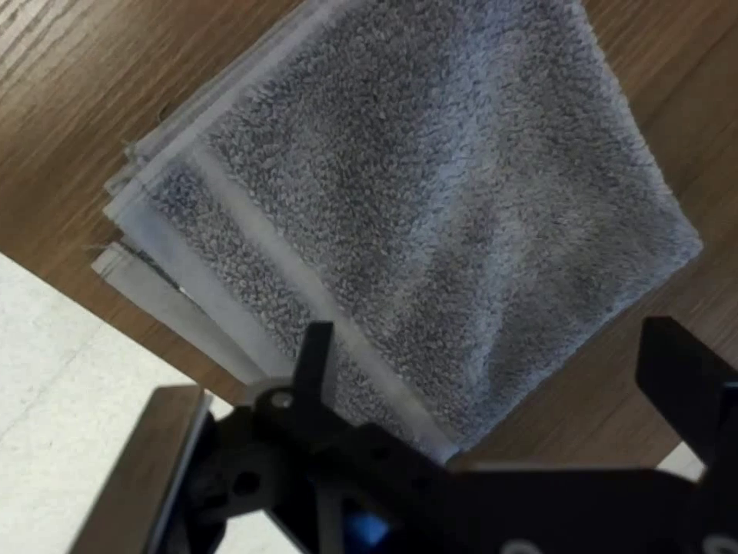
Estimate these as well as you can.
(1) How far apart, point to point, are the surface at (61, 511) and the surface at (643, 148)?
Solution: Around 1187 mm
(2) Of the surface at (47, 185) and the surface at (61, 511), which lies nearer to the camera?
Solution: The surface at (47, 185)
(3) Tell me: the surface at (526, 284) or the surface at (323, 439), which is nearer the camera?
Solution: The surface at (323, 439)
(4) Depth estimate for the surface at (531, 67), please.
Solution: Around 190 mm
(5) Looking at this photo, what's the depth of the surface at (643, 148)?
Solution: Around 198 mm
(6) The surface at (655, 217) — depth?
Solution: Around 208 mm
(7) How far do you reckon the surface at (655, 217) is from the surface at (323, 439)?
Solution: Around 168 mm
